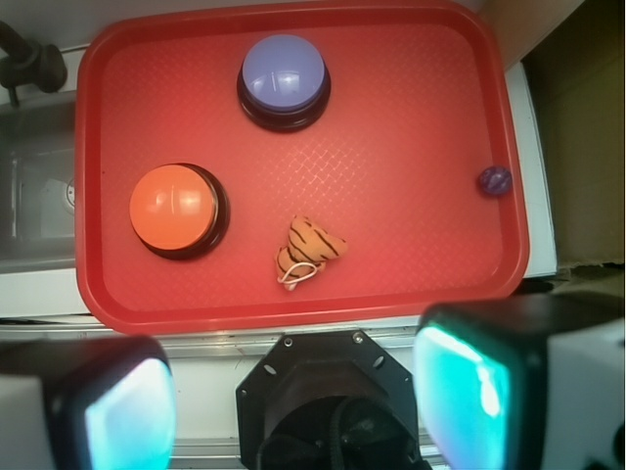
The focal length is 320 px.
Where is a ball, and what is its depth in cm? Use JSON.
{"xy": [494, 180], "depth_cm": 31.9}
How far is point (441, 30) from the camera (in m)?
0.35
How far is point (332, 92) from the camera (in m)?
0.34
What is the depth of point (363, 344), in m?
0.29
